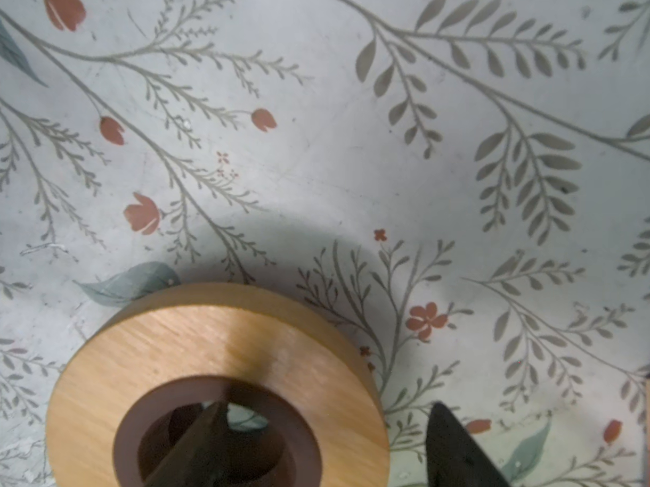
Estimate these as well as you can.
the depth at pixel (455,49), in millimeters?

Roughly 94 millimetres

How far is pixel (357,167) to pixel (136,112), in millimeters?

Roughly 65 millimetres

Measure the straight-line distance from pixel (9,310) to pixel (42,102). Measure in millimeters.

Roughly 68 millimetres

